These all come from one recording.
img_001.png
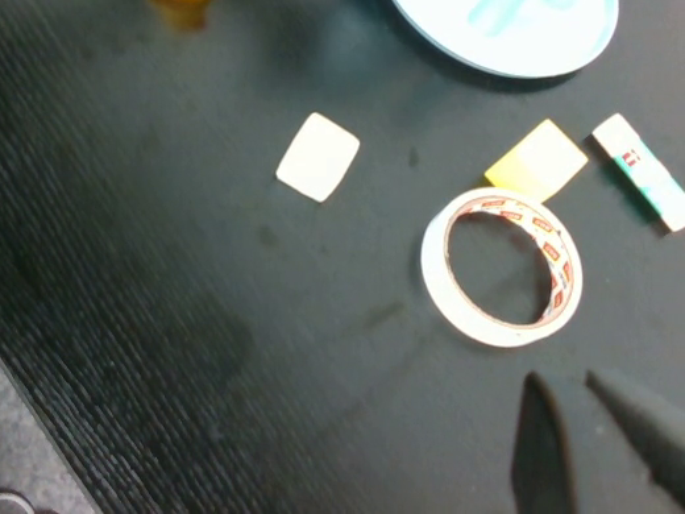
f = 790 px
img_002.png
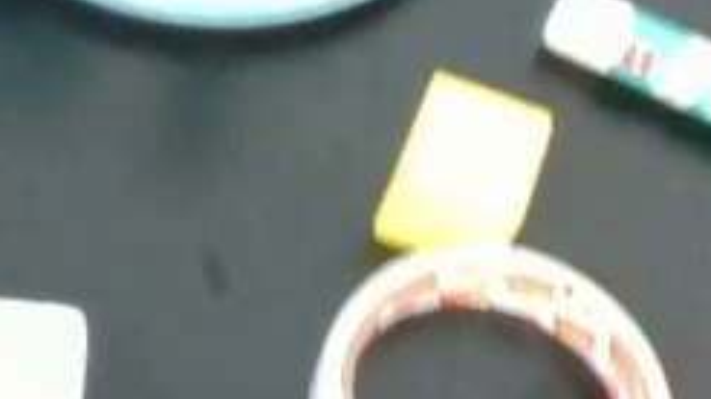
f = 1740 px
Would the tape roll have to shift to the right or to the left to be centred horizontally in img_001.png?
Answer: left
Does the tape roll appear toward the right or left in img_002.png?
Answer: right
